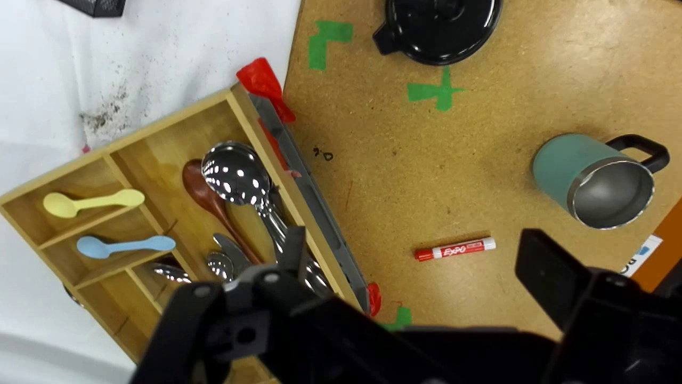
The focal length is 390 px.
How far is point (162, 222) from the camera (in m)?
0.43
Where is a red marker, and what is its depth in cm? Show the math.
Position in the image: (455, 249)
Edge pixels: (414, 256), (495, 242)
Size in the image = √((495 - 414)² + (256 - 242)²) = 82 px
Real size ≈ 12.3 cm
Distance = focal length · real size / size in the image = 390 · 12.3 / 82 = 58.5 cm
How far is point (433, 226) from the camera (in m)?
0.59
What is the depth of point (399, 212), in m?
0.58
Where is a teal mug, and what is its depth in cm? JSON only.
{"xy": [568, 165], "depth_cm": 47.2}
